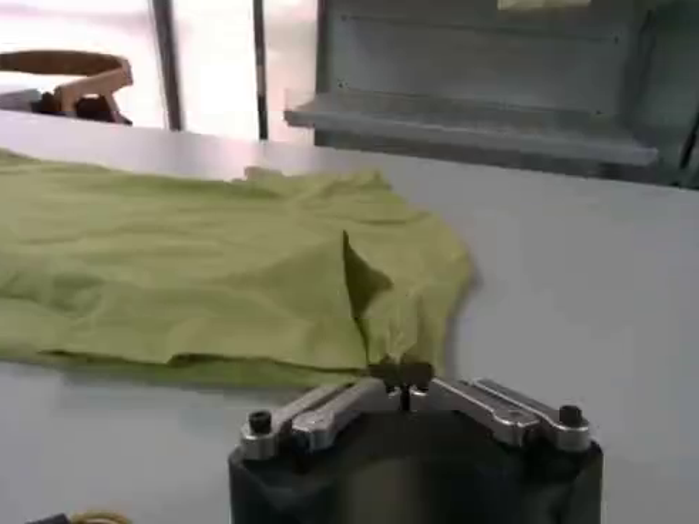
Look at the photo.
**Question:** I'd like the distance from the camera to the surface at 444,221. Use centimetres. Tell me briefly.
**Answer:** The surface at 444,221 lies at roughly 43.6 centimeters from the camera.

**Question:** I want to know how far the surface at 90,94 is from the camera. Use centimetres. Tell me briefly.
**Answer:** The distance from the camera to the surface at 90,94 is 157.8 centimeters.

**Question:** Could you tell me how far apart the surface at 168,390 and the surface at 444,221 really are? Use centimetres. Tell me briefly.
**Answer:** The real-world distance between the surface at 168,390 and the surface at 444,221 is approximately 28.4 centimeters.

